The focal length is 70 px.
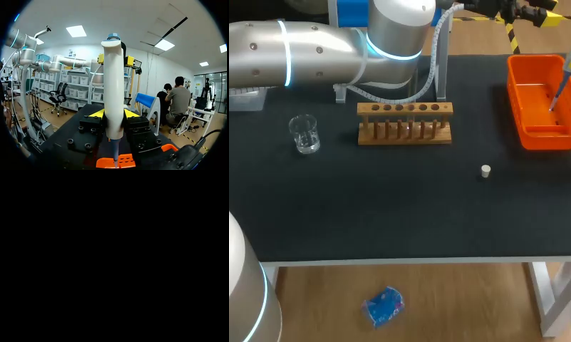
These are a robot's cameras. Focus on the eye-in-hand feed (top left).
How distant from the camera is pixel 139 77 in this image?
2.34 m

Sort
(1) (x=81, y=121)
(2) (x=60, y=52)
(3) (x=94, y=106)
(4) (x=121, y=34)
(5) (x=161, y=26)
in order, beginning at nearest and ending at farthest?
(1) (x=81, y=121), (3) (x=94, y=106), (5) (x=161, y=26), (4) (x=121, y=34), (2) (x=60, y=52)

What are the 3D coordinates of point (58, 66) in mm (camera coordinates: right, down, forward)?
(-569, -168, 593)

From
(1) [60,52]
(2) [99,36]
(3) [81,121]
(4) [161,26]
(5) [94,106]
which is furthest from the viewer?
(1) [60,52]

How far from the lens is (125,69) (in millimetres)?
2750

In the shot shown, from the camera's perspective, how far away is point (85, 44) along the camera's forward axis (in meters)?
2.70

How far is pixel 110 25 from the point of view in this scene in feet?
5.25

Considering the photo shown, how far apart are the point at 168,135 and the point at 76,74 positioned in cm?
343.3

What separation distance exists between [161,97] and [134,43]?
2025 mm

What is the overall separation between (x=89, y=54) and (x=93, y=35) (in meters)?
0.78

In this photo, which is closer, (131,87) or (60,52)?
(131,87)

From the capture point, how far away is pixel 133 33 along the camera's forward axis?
185.0cm

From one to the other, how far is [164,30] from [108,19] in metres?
1.50

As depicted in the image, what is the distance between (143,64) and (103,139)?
2973mm

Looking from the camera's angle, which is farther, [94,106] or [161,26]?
[161,26]

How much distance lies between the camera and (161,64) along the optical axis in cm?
291.2

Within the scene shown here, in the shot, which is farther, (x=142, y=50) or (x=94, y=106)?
(x=142, y=50)

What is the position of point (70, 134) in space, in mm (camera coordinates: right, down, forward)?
(-260, 298, 296)

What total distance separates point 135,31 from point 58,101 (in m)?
2.88

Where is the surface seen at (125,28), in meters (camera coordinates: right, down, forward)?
(0.277, -1.522, 1.665)

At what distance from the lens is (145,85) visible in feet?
9.17

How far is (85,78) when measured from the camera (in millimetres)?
2121

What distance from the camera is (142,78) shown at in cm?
279.7
